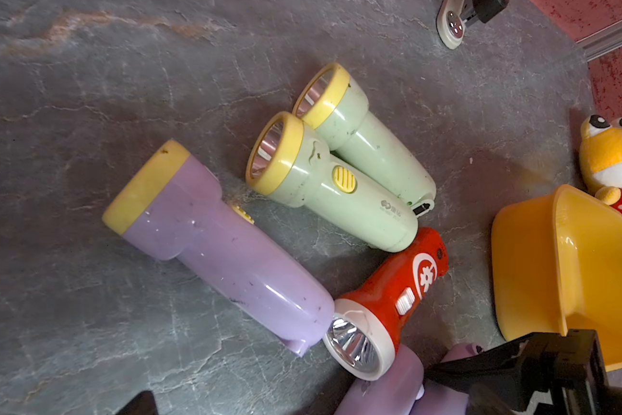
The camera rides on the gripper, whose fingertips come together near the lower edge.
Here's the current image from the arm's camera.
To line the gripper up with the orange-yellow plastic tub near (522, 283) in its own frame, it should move 19.4 cm to the right and 9.5 cm down.
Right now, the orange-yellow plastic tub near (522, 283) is 28.1 cm from the gripper tips.
